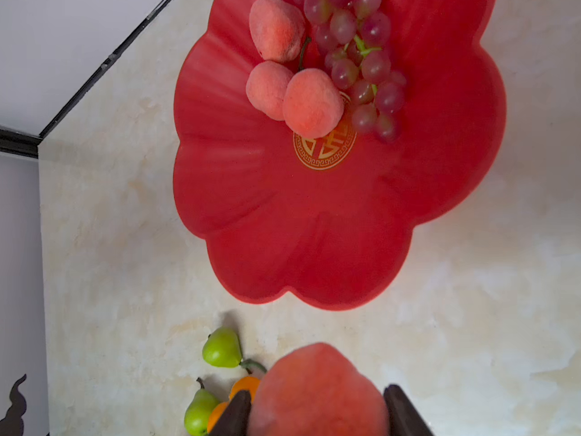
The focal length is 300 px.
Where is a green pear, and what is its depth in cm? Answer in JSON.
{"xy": [223, 354], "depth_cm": 26.1}
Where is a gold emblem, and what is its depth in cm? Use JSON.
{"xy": [325, 151], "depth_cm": 24.2}
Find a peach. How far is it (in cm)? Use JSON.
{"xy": [319, 420], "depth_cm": 7.4}
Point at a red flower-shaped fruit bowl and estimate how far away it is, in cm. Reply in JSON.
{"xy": [304, 214], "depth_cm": 24.9}
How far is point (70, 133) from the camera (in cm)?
49.5
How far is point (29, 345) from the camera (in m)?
0.540
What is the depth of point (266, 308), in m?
0.268
